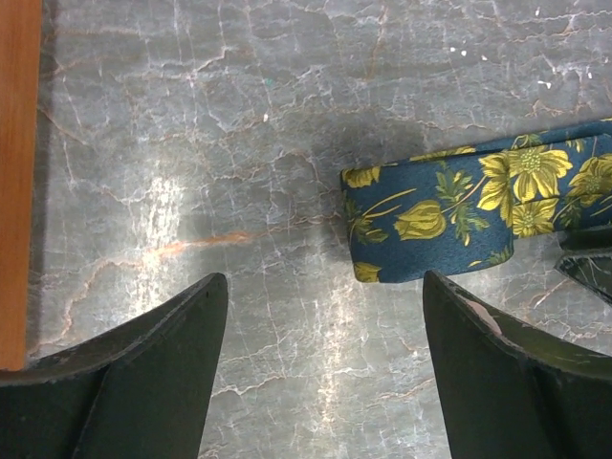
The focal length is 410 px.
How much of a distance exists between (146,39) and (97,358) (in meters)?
0.177

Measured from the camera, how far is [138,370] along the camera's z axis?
3.22 inches

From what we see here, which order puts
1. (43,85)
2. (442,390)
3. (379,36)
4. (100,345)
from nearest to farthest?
1. (100,345)
2. (442,390)
3. (43,85)
4. (379,36)

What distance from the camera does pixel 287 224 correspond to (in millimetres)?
227

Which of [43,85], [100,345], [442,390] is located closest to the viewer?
[100,345]

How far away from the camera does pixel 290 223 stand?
0.746 ft

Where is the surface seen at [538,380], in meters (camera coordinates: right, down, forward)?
(0.039, 0.025, 0.066)

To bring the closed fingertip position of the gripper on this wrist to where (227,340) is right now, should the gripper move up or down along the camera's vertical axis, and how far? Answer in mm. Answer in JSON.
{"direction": "down", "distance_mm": 42}

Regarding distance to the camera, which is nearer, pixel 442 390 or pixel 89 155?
pixel 442 390

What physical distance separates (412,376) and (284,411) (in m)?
0.080

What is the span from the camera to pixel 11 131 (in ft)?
0.590

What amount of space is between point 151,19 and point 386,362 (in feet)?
0.737

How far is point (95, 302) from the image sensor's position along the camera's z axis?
21.4cm

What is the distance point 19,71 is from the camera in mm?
183

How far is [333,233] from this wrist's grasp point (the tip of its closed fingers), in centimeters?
8.5

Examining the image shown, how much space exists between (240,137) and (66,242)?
100 mm

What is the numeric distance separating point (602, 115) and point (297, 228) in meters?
0.212

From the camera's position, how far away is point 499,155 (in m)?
0.178

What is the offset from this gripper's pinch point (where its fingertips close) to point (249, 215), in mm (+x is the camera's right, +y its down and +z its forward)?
(-36, -26, 74)

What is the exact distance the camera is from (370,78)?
0.227 metres

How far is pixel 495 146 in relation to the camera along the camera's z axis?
0.793 feet

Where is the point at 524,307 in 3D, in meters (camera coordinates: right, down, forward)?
(0.142, 0.051, 0.259)

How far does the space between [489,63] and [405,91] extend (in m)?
0.056

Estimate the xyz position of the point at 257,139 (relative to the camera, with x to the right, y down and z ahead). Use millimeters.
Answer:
(-25, -48, 220)

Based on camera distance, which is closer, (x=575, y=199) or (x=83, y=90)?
(x=83, y=90)

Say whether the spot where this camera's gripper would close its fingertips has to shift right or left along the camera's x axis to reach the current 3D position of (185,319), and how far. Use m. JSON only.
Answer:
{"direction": "left", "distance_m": 0.037}
